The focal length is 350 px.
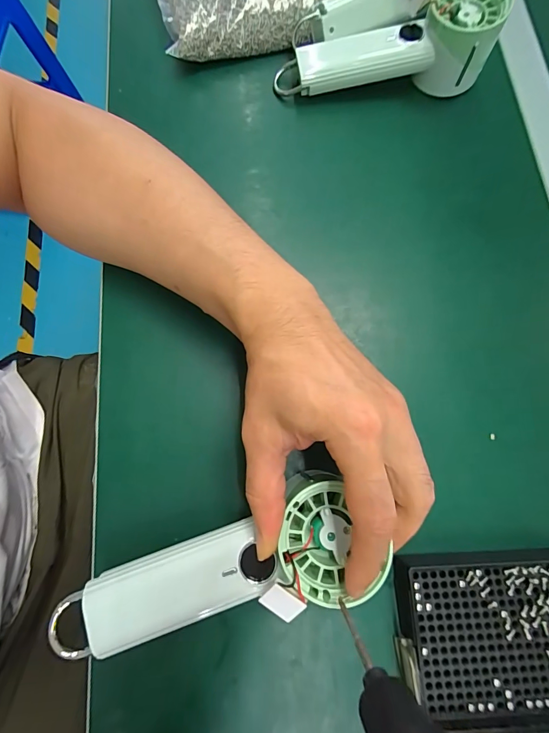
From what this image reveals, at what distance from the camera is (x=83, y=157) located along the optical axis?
0.702ft

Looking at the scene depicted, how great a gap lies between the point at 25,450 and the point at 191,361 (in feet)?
0.805

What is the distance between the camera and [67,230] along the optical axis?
233 mm

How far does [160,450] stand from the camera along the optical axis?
0.263 m

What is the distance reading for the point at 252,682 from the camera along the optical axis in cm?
23.8

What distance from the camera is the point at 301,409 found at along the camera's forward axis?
0.177 metres

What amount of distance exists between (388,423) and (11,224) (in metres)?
1.327

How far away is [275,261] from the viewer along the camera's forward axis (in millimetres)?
219

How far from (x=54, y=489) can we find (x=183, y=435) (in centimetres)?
20.3

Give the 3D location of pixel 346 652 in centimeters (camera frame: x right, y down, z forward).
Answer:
(4.6, 18.2, 23.8)

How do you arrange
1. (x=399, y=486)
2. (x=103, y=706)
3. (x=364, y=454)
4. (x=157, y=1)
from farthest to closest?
1. (x=157, y=1)
2. (x=103, y=706)
3. (x=399, y=486)
4. (x=364, y=454)

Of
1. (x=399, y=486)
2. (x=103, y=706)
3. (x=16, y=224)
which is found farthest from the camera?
(x=16, y=224)

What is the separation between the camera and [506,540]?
0.262 metres

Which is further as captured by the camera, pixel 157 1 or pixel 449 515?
pixel 157 1

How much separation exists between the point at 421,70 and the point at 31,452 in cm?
53.7

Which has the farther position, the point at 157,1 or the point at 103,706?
the point at 157,1

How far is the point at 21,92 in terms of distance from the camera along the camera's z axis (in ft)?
0.716

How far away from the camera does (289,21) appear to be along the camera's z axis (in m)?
0.310

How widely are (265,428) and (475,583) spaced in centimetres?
18.0

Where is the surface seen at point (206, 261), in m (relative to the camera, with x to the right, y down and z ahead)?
(-0.041, -0.063, 0.204)

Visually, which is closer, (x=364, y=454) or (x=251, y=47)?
(x=364, y=454)

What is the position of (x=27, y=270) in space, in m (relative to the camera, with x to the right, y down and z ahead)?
(-0.773, -0.300, 1.050)
